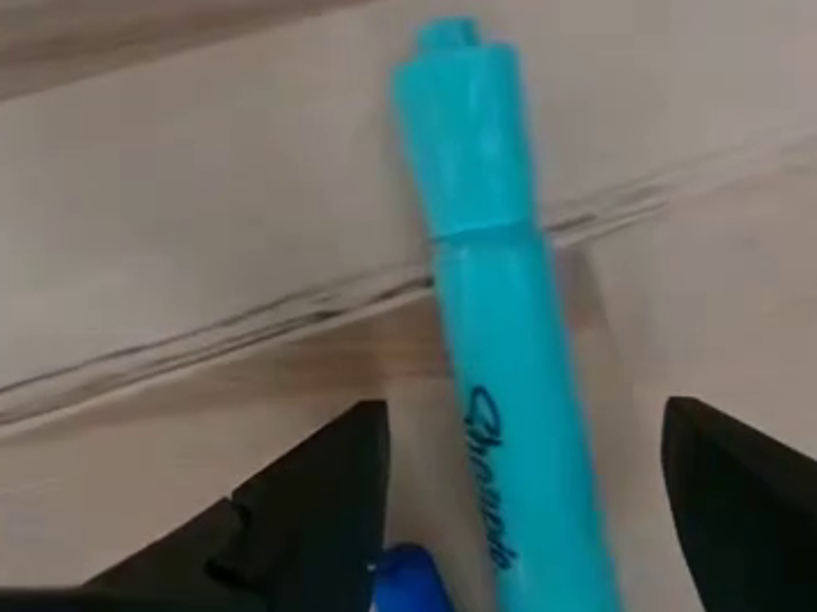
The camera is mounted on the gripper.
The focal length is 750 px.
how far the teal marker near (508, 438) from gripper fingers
0.007 m
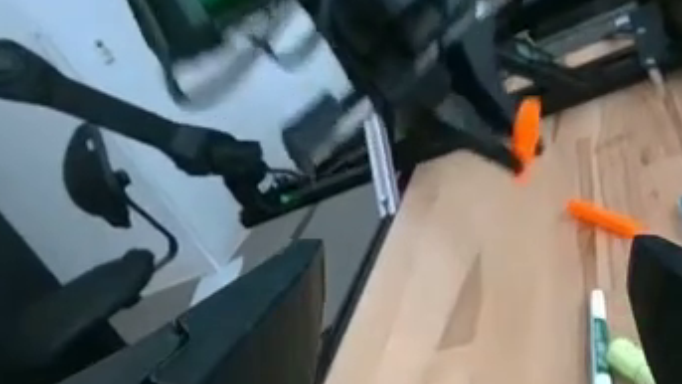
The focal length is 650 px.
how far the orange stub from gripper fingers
0.243 m
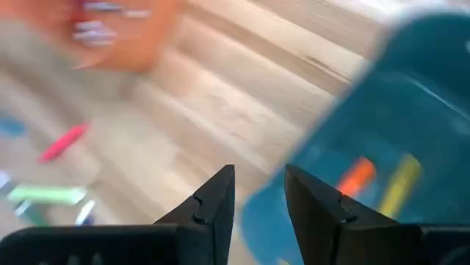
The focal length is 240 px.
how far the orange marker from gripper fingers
0.150 m
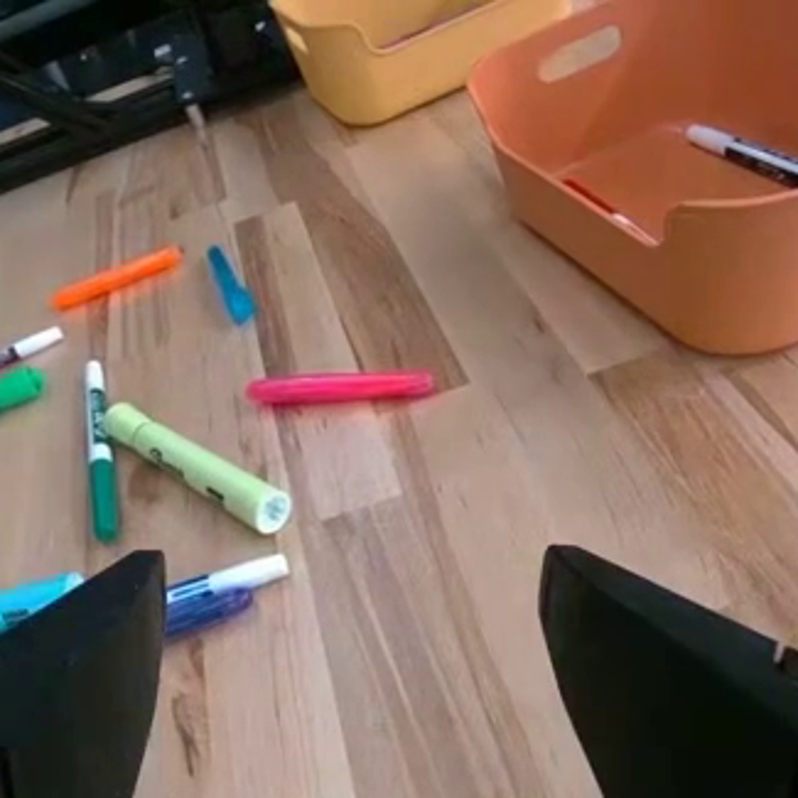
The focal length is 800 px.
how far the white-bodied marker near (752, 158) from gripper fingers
0.389 m
